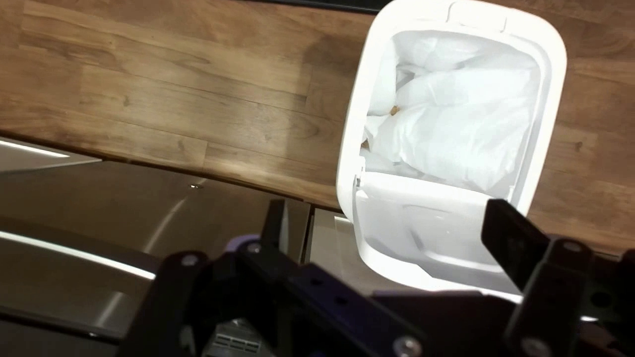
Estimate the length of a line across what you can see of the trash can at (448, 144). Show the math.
Actual span ≈ 32.4 cm
Edge pixels: (345, 123), (542, 164)
Span in the image = √((542 − 345)² + (164 − 123)²) = 201 px
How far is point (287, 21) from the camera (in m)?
1.115
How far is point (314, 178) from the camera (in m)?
1.180
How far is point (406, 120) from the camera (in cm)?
82.6
